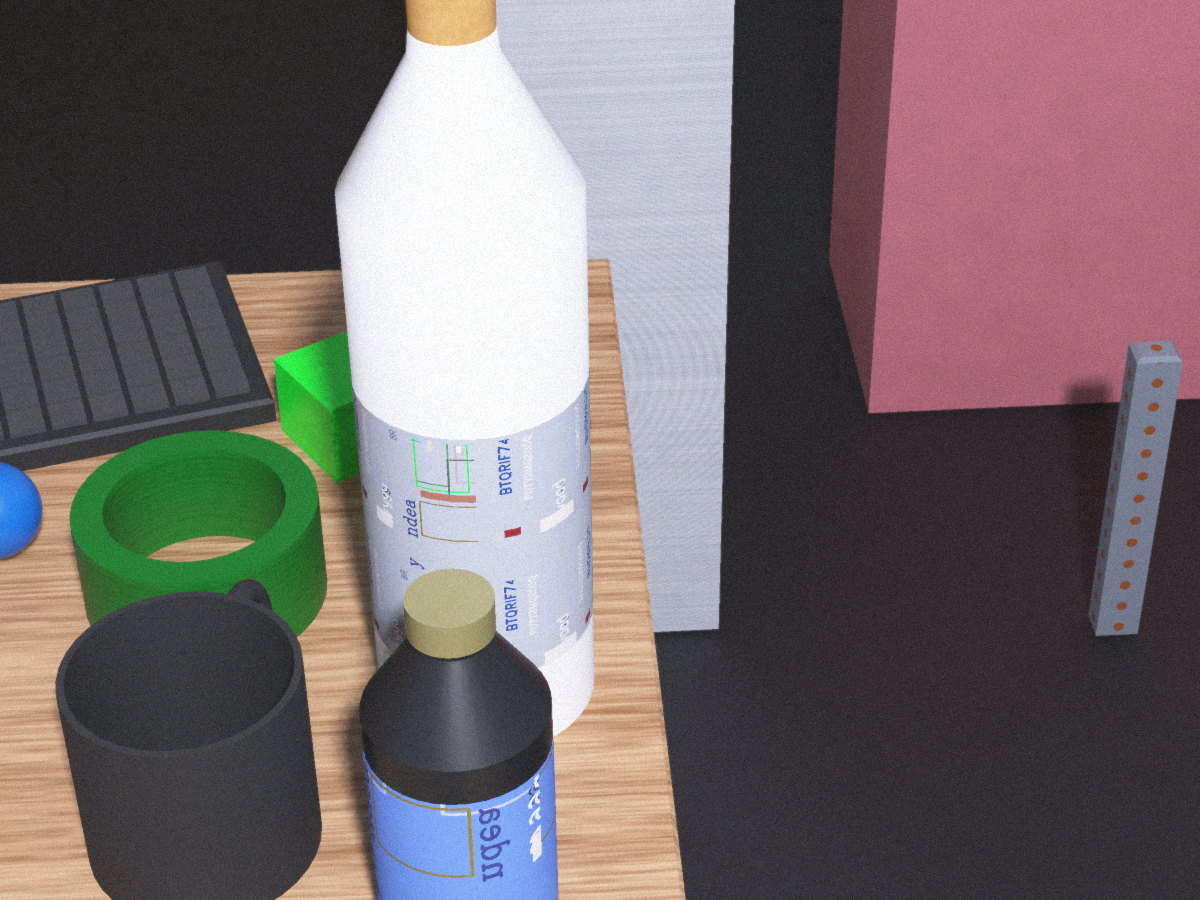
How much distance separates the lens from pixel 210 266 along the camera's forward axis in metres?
1.199

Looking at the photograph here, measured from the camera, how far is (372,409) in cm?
85.5

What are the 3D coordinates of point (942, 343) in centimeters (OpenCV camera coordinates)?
(37.1, -11.5, 256.9)

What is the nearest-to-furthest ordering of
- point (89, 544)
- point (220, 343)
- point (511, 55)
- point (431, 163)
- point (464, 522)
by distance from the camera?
point (431, 163) → point (464, 522) → point (89, 544) → point (220, 343) → point (511, 55)

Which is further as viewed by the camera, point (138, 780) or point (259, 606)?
point (259, 606)

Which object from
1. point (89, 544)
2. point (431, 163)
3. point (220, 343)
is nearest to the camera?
point (431, 163)

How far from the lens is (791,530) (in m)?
2.461

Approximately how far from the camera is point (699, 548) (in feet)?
7.448

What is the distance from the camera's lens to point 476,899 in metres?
0.814

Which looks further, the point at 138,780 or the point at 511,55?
the point at 511,55

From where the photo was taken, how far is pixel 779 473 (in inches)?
99.98

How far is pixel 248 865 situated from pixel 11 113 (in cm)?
250.5

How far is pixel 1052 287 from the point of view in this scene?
2.533 meters

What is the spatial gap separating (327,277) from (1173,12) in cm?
137.7

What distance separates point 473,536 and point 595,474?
0.217 meters

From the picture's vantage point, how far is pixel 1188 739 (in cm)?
220.7

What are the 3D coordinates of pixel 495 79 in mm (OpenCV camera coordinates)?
(-35, -124, 793)

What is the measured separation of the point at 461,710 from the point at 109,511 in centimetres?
28.1

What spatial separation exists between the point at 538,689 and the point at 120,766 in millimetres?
151

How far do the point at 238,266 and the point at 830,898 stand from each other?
1.211 m

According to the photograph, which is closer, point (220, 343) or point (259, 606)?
point (259, 606)

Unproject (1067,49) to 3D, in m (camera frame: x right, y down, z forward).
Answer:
(0.466, -0.399, 2.363)

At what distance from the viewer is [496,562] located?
87.7cm
